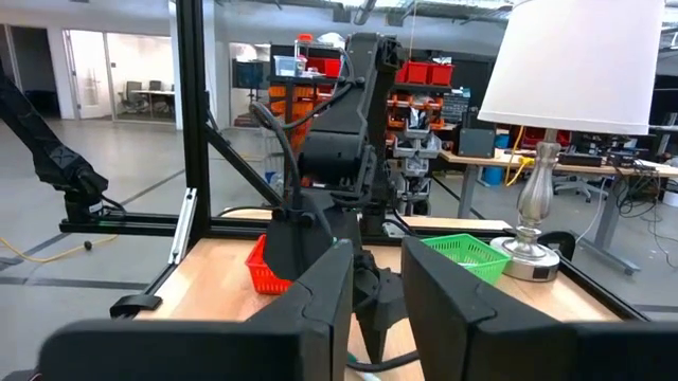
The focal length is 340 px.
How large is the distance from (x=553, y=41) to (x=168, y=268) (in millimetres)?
725

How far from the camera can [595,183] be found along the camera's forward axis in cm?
433.3

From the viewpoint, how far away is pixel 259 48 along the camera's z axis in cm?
487.5

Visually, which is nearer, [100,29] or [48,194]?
[48,194]

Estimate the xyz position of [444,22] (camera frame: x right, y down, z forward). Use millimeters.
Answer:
(1411, -2307, 4620)

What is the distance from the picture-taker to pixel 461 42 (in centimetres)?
465.9

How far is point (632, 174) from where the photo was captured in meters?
2.291

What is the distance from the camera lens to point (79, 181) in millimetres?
659

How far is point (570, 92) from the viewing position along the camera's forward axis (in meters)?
0.508

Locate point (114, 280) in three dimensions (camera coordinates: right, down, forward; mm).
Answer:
(-1305, 514, 1958)

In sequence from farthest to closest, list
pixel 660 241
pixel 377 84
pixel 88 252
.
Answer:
pixel 660 241 → pixel 88 252 → pixel 377 84

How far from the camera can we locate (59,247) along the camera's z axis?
2.274 metres

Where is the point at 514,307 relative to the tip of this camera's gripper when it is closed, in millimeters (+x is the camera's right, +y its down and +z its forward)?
(21, 3, -47)

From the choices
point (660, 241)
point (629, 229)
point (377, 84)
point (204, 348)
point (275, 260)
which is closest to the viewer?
point (204, 348)

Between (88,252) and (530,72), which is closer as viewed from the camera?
(530,72)

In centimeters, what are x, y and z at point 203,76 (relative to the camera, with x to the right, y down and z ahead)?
(-24.7, -20.9, 61.6)

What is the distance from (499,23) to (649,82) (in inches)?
195.19

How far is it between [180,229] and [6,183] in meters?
4.072

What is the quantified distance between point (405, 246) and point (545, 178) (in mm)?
621

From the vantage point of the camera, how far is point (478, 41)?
4664mm

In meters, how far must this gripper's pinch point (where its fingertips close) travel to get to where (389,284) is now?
0.276

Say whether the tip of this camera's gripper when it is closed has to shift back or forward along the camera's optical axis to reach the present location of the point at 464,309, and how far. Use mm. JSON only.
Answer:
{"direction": "back", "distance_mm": 46}

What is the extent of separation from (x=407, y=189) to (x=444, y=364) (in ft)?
7.575

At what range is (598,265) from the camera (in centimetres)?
257.2

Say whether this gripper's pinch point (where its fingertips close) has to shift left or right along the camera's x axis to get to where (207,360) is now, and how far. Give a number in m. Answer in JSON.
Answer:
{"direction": "left", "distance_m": 0.025}

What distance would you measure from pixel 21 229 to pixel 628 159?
4.400 m

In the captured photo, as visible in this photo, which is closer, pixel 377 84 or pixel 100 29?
pixel 377 84
